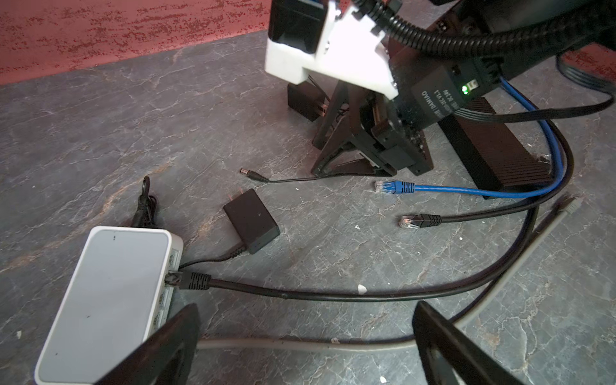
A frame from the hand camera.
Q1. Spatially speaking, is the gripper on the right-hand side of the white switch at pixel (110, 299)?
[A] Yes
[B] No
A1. A

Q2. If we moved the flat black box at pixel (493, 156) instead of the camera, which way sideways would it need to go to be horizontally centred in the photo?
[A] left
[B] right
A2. A

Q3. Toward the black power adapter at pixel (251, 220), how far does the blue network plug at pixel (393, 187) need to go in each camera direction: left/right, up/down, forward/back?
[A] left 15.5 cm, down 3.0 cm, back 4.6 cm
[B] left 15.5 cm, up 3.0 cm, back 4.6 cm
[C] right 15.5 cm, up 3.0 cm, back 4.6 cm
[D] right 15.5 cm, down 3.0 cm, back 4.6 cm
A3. A

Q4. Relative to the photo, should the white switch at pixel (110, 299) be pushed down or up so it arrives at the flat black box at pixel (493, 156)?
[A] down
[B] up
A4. B

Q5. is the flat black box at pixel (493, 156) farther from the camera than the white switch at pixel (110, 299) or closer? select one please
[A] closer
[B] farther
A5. B

